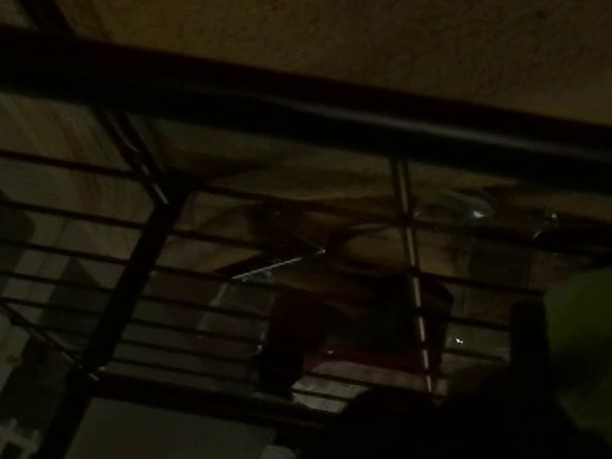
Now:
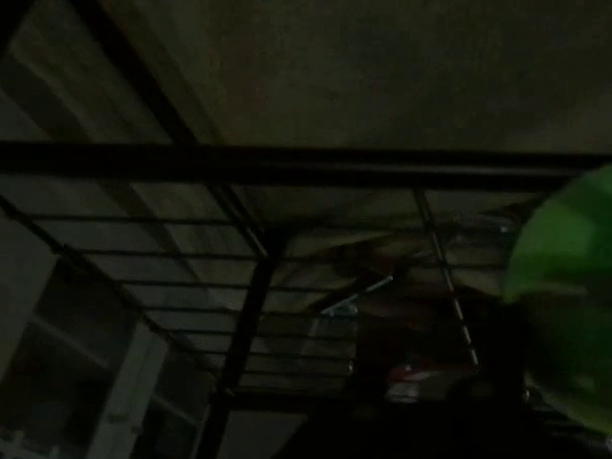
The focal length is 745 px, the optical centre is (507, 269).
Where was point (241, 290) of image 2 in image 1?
[129, 235]
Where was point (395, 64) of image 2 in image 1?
out of view
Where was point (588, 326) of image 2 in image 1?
moved
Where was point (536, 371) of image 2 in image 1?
moved
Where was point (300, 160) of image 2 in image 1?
[204, 86]
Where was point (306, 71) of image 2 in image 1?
out of view
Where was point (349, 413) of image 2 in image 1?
on the gripper
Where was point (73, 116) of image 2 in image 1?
out of view
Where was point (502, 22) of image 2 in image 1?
out of view
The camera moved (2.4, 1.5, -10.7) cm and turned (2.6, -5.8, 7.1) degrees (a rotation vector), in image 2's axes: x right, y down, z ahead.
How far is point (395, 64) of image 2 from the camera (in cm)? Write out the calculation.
Match in image 1: out of view, so can't triangulate
Estimated depth ≈ 40.8 cm
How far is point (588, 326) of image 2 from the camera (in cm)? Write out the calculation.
Match in image 1: it moved, so can't triangulate
Estimated depth ≈ 15.9 cm
